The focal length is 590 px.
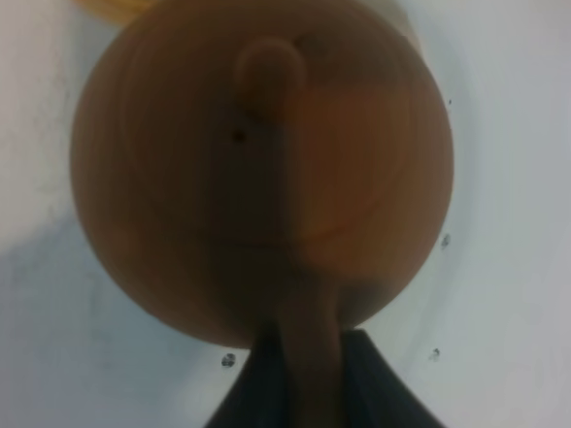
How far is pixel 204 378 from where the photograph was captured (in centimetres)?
25.6

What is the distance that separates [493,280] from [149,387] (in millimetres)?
227

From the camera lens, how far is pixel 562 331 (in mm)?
446

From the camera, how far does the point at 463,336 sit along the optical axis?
0.37 m

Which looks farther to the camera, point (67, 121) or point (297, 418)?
point (67, 121)

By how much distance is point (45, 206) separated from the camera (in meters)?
0.20

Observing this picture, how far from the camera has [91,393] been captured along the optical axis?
22.6 cm

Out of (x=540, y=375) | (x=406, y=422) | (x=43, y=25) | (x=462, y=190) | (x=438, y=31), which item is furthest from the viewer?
(x=540, y=375)

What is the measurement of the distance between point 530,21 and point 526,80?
0.104ft

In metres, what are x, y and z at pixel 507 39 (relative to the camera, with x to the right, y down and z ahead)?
(0.118, -0.093, 0.317)

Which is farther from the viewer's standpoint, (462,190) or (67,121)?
(462,190)

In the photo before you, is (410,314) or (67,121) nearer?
(67,121)

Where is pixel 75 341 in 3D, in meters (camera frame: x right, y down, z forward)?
(-0.076, 0.046, 0.216)

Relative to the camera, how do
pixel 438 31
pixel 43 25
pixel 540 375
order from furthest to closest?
1. pixel 540 375
2. pixel 438 31
3. pixel 43 25

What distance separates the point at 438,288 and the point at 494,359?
0.313ft

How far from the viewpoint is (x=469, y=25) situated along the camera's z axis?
0.30m

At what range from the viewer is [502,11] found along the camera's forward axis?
1.015 feet

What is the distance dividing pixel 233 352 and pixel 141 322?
0.05 metres

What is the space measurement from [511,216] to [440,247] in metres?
0.07

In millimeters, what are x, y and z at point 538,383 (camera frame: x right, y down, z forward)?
(188, 126, 445)

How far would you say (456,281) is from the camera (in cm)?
34.8

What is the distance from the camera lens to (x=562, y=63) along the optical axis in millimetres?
354

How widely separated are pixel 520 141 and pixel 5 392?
29.2cm
